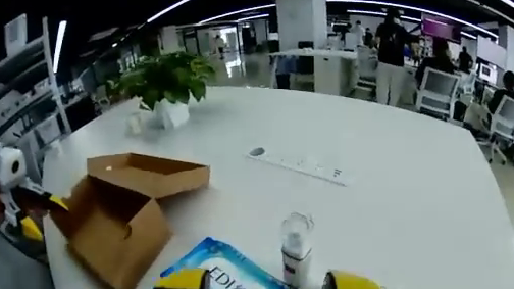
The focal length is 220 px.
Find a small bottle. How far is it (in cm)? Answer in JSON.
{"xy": [297, 226], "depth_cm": 21.0}
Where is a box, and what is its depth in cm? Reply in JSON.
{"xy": [116, 228], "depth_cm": 36.6}
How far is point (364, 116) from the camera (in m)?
0.721
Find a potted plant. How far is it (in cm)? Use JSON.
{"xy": [163, 82], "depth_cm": 65.4}
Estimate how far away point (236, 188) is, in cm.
45.4
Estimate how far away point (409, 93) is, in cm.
218.5
